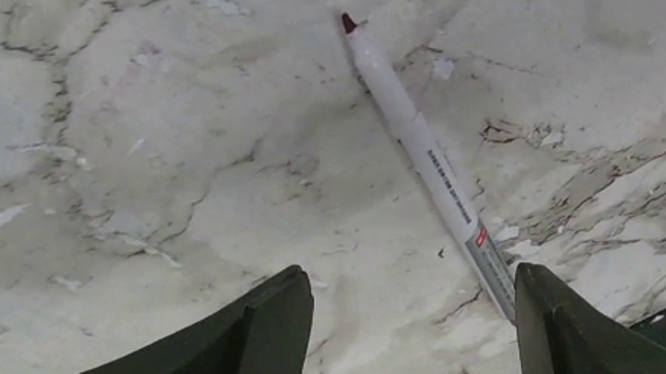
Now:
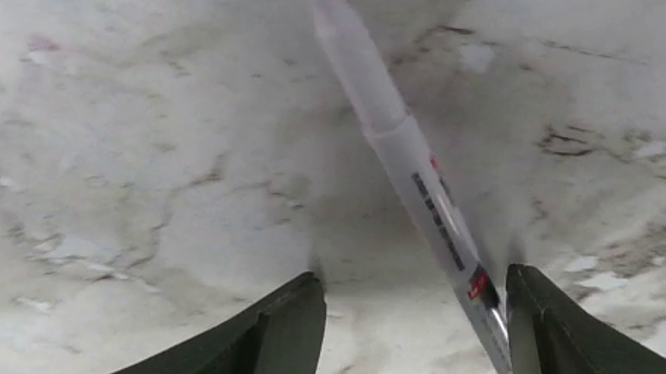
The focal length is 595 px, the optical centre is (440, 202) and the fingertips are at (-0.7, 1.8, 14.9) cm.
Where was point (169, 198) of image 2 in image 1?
[211, 176]
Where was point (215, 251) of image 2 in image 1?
[236, 225]
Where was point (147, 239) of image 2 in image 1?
[183, 214]
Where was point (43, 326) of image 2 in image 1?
[66, 307]
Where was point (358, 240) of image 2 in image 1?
[349, 214]
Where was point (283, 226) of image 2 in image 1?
[293, 202]
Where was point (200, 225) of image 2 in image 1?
[229, 201]
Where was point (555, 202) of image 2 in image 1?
[490, 180]
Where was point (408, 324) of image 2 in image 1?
[377, 294]
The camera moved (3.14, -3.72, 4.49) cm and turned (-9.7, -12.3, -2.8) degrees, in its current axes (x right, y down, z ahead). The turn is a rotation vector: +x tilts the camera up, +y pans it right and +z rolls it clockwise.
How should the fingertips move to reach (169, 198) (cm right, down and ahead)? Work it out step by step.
In image 1: (211, 176)
Lens distortion: small
Corrected for the turn = (211, 176) rotated by (9.7, 12.3, 2.8) degrees = (349, 70)
Parallax in x = 349 − 169 = 180 px
Pixels from centre = 349 − 440 = -91 px
Depth = (focal length × move right − pixels from centre × move ahead) ÷ parallax = (595 × 3.14 − (-91) × 4.49) ÷ 180 = (1868.3 − (-408.59)) ÷ 180 = 2276.89 ÷ 180 = 12.6 cm
Right of the camera = (x − centre x) × depth ÷ focal length = (169 − 440) × 12.6 ÷ 595 = -5.7 cm
Down from the camera = (y − centre y) × depth ÷ focal length = (198 − 202) × 12.6 ÷ 595 = -0.1 cm
From the fingertips = (right, down, depth) − fingertips = (-5.7, -0.1, 12.6) − (-0.7, 1.8, 14.9) = (-5.0, -1.9, -2.3) cm
Between the fingers? no
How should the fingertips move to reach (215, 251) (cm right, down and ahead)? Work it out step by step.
In image 1: (236, 225)
Lens distortion: small
Corrected for the turn = (236, 225) rotated by (9.7, 12.3, 2.8) degrees = (372, 118)
Parallax in x = 372 − 215 = 157 px
Pixels from centre = 372 − 440 = -68 px
Depth = (focal length × move right − pixels from centre × move ahead) ÷ parallax = (595 × 3.14 − (-68) × 4.49) ÷ 157 = (1868.3 − (-305.32)) ÷ 157 = 2173.62 ÷ 157 = 13.8 cm
Right of the camera = (x − centre x) × depth ÷ focal length = (215 − 440) × 13.8 ÷ 595 = -5.2 cm
Down from the camera = (y − centre y) × depth ÷ focal length = (251 − 202) × 13.8 ÷ 595 = 1.1 cm
From the fingertips = (right, down, depth) − fingertips = (-5.2, 1.1, 13.8) − (-0.7, 1.8, 14.9) = (-4.5, -0.7, -1.1) cm
Between the fingers? maybe
